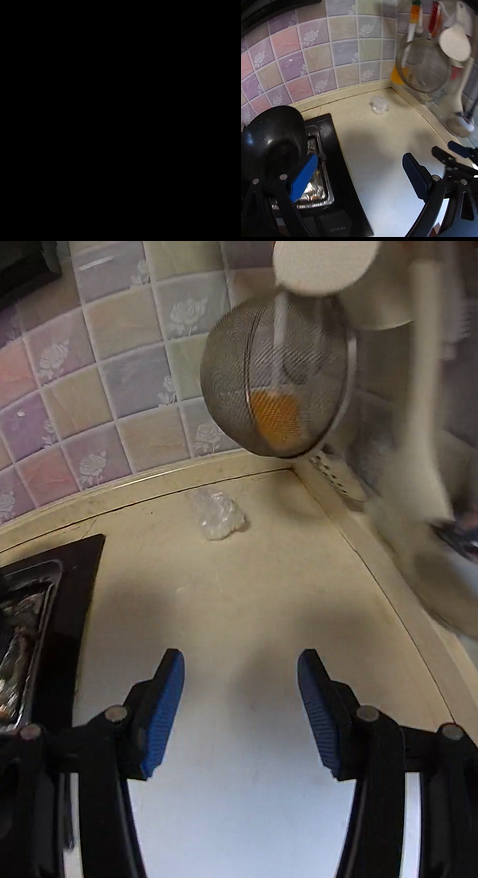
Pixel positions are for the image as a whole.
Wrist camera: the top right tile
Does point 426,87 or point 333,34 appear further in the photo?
point 333,34

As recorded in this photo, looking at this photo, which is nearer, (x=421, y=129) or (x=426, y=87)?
(x=426, y=87)

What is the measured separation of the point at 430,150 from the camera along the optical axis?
28.5 centimetres

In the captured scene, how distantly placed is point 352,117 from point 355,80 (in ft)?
0.546

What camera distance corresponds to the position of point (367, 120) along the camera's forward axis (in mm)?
383

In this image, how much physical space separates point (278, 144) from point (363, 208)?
0.273 m

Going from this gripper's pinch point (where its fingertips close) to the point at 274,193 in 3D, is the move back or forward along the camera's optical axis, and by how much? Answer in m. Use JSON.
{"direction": "back", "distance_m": 0.082}

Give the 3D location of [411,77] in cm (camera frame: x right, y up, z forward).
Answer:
(13.5, 10.9, 25.6)

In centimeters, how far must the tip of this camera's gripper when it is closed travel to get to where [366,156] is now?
17.4

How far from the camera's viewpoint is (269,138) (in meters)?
0.237

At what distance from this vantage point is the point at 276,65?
0.279m

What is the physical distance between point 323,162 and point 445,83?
360 millimetres

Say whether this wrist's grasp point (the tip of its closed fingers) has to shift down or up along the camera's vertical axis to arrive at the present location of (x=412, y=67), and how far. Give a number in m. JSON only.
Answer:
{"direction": "up", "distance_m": 0.170}

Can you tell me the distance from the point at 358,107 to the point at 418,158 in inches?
10.90

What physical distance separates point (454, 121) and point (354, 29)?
432 mm

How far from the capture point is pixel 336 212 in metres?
0.182

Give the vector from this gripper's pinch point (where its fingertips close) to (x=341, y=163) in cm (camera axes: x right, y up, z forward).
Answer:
(-4.6, -7.5, 14.7)

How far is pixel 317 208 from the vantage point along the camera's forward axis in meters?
0.185

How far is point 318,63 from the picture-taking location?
13.64 inches

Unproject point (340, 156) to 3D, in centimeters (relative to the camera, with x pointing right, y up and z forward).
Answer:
(-5.2, -10.3, 28.7)

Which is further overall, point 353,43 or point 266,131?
point 353,43

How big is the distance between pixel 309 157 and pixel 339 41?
0.375 m

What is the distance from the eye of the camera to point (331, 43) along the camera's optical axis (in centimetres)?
31.4

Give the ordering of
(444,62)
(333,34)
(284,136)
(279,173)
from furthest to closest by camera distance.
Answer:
(333,34) > (284,136) > (279,173) > (444,62)

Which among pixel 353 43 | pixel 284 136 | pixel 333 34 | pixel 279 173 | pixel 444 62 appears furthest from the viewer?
pixel 353 43

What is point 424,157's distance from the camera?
0.272 m

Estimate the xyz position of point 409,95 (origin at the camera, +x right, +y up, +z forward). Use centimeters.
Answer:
(20.6, 9.5, 42.5)
